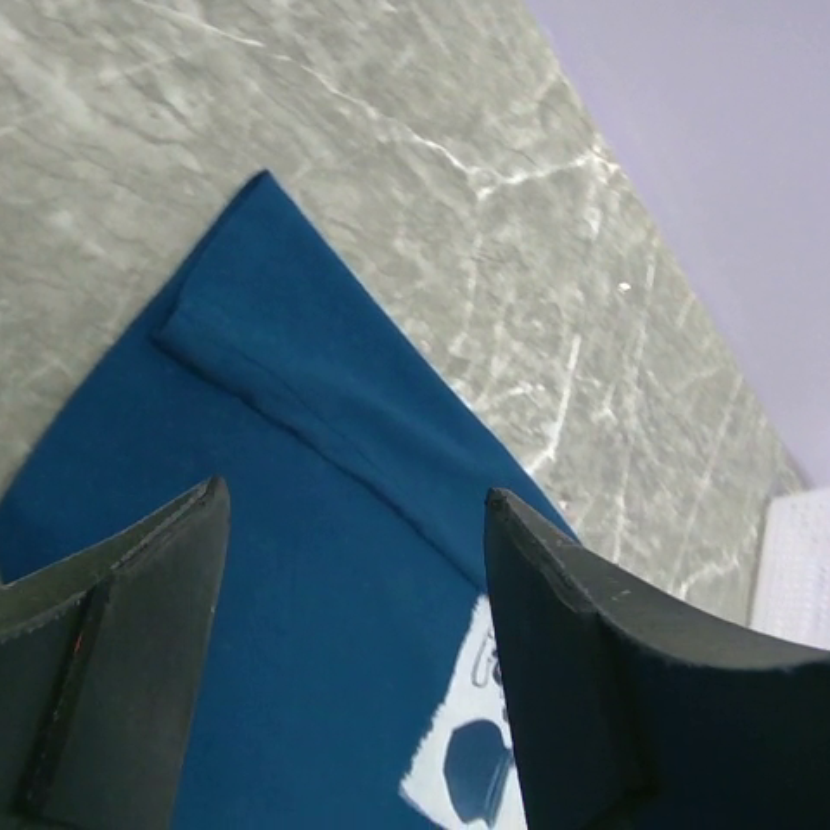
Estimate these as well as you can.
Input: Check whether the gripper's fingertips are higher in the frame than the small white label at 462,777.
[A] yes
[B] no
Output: A
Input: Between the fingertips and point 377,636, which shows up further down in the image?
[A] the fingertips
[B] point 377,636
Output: B
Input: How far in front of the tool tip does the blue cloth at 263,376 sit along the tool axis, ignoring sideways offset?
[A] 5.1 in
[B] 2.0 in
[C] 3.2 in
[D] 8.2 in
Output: A
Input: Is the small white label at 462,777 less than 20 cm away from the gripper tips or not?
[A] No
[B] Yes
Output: A
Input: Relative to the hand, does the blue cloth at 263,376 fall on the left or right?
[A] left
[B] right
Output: A
